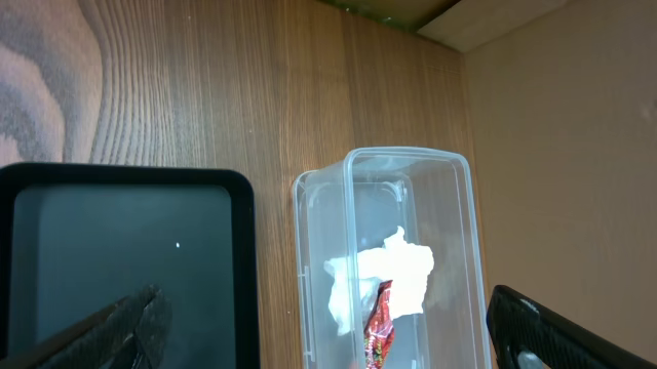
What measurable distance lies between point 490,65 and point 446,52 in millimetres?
78

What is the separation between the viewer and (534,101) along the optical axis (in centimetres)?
51.0

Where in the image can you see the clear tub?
[452,206]

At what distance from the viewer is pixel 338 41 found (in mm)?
454

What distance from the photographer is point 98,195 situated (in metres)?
0.281

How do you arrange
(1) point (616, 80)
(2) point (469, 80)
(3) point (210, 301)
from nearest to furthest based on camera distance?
(3) point (210, 301)
(1) point (616, 80)
(2) point (469, 80)

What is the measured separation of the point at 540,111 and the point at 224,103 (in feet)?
1.504

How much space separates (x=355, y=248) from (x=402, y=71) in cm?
33.7

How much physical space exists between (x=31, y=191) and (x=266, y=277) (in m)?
0.214

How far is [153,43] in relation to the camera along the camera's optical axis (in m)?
0.323

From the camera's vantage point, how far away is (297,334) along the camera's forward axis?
1.204 feet

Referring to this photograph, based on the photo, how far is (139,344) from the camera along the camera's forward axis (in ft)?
0.269

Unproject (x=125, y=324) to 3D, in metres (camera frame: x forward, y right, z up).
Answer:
(0.076, -0.047, -0.032)

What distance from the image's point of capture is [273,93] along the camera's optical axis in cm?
39.0

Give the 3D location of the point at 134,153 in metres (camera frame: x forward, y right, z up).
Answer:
(0.302, -0.177, 0.030)

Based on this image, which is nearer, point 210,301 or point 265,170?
point 210,301

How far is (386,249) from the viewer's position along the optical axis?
409 mm

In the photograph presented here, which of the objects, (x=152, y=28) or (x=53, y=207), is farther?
(x=152, y=28)
